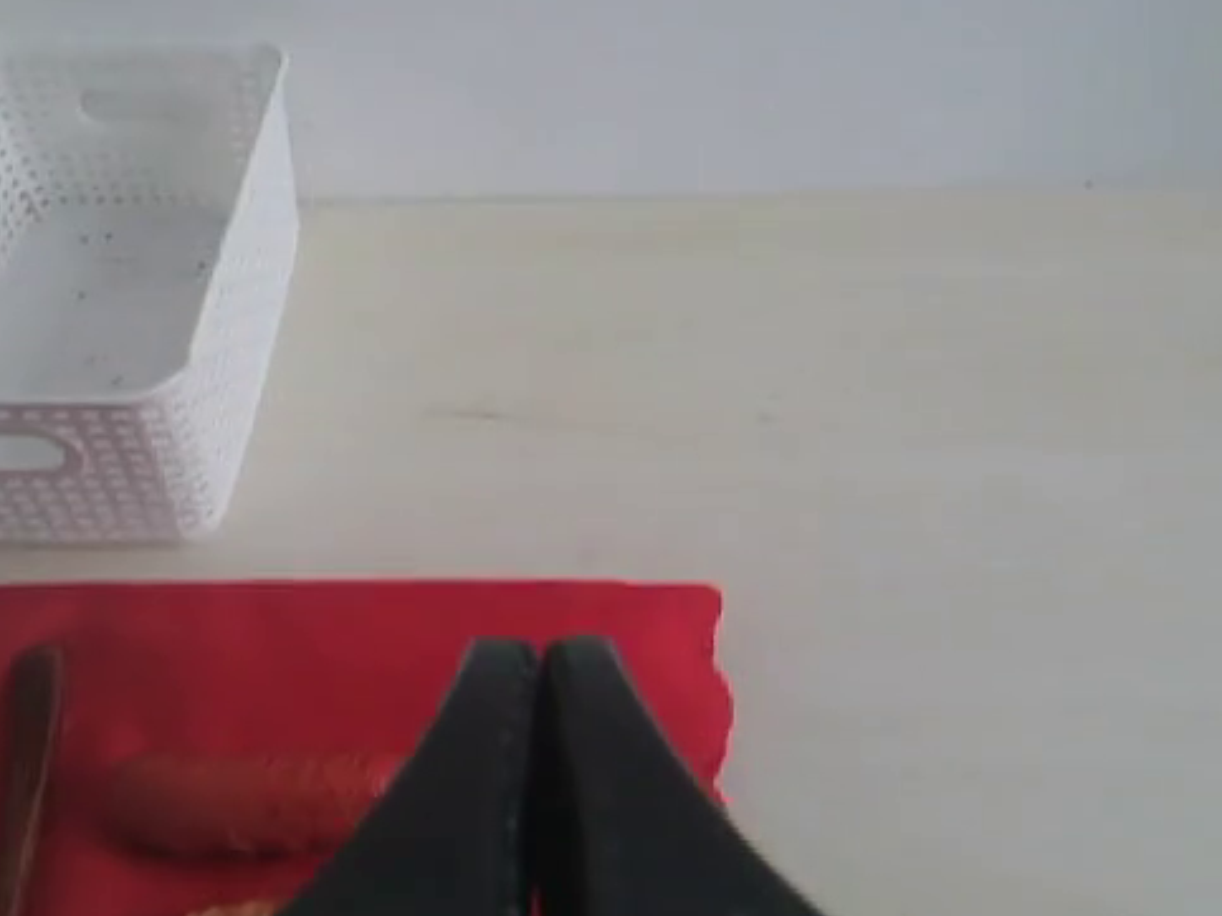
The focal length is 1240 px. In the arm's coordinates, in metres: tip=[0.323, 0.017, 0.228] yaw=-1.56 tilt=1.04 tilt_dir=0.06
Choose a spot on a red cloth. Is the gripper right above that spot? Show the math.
Red cloth: pixel (330, 666)
Spot straight below the gripper: below the picture
Error right in the picture ≈ -0.081 m
Error up in the picture ≈ 0.135 m
Picture right, in the arm's axes = (cos(yaw), sin(yaw)) = (cos(-1.56), sin(-1.56)) = (0.011, -1.000)
Picture up, in the arm's axes = (-sin(yaw), cos(yaw)) = (1.000, 0.011)
Move = error right × picture right + error up × picture up = -0.081 × (0.011, -1.000) + 0.135 × (1.000, 0.011) = (0.134, 0.082) m
Goal = tip + move = (0.323, 0.017) + (0.134, 0.082) = (0.457, 0.099) m
Distance to move = √(0.134² + 0.082²) = 0.157 m
Lined up (within 0.02 m)? 0.157 ≥ 0.02, so no
